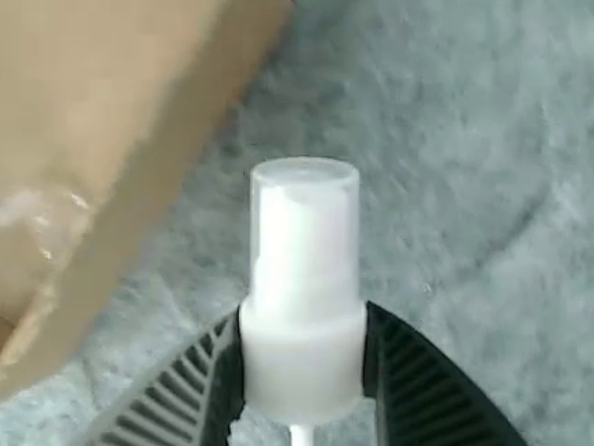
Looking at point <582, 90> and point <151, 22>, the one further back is point <151, 22>.
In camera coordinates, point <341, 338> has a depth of 4.6 inches.
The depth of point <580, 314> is 7.5 inches.
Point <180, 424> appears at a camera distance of 3.8 inches.
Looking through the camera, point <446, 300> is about 7.9 inches away.
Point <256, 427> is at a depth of 8.5 inches.
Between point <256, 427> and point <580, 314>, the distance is 4.5 inches.
